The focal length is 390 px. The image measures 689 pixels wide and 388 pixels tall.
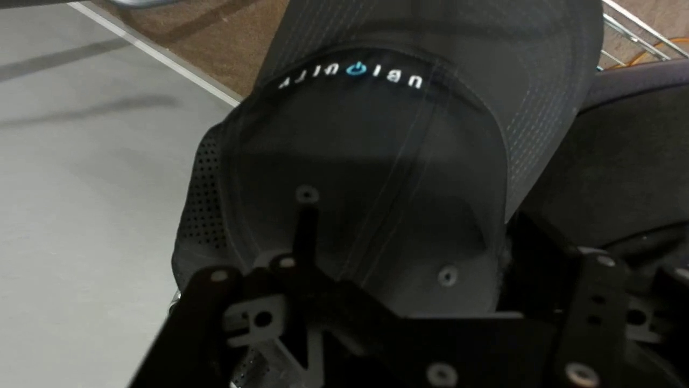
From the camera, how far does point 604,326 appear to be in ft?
0.276

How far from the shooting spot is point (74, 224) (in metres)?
0.522

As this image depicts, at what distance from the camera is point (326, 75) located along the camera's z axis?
174 mm

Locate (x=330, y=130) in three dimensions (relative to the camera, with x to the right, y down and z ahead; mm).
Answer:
(-7, -27, 163)

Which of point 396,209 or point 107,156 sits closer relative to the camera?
point 396,209

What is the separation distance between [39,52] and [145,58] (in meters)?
0.302

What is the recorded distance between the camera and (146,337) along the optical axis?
466 millimetres

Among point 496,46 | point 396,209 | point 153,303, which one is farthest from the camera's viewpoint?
point 153,303

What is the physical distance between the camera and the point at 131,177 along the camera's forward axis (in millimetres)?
660

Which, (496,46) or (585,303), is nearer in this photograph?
(585,303)

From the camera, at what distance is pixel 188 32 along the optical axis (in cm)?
114.1

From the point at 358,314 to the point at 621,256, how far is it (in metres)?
0.197

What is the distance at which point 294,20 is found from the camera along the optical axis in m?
0.192

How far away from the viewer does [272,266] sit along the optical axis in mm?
121

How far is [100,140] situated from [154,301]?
0.344m

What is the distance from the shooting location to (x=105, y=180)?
24.32 inches

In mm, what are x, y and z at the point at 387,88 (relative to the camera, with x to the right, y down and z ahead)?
(18, -46, 170)

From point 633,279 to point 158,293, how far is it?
0.534 m

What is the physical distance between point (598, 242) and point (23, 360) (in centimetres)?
49.4

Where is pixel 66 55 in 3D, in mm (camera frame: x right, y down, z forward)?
(-592, -294, 832)

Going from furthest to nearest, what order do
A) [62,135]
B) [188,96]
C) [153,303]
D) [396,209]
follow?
[188,96], [62,135], [153,303], [396,209]

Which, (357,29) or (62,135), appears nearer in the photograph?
(357,29)

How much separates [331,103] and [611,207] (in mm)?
169
